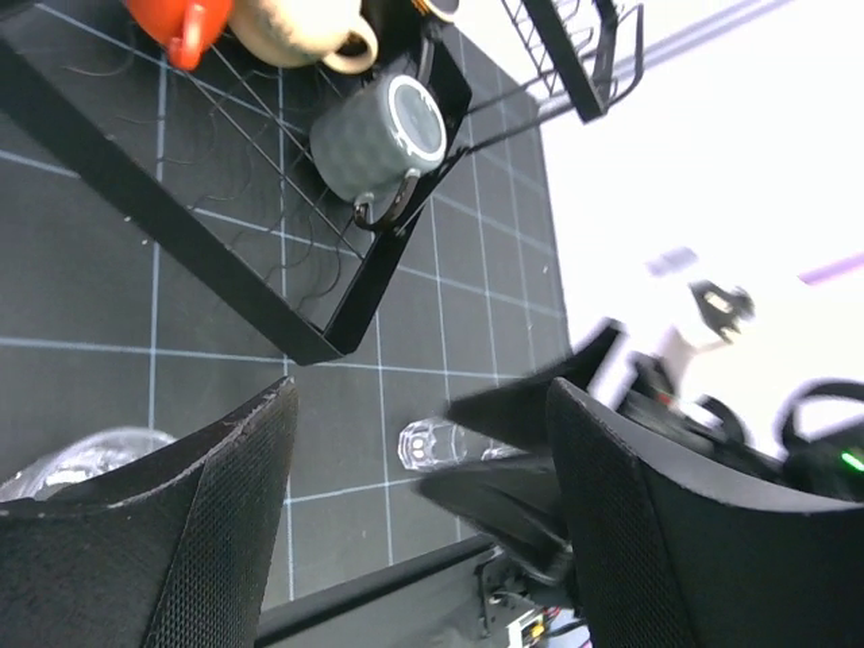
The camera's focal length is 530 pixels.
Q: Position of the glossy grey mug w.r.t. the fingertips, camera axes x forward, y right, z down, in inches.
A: (10.5, -1.4, -6.5)
